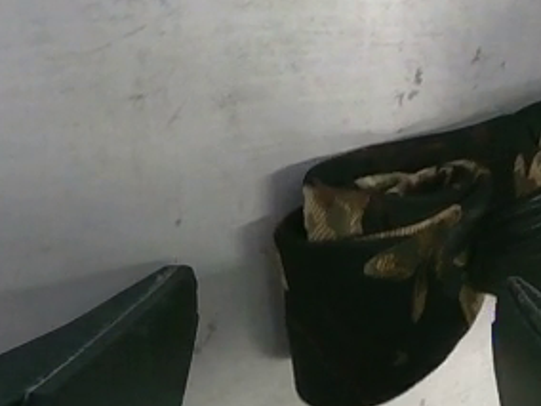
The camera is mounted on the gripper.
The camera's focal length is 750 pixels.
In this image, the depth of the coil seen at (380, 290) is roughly 0.15 metres.
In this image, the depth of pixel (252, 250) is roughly 0.17 metres.
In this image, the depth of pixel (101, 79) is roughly 0.14 metres.
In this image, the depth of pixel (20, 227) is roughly 0.13 metres.
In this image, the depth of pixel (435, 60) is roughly 0.19 metres.
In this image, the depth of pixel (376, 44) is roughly 0.17 metres.
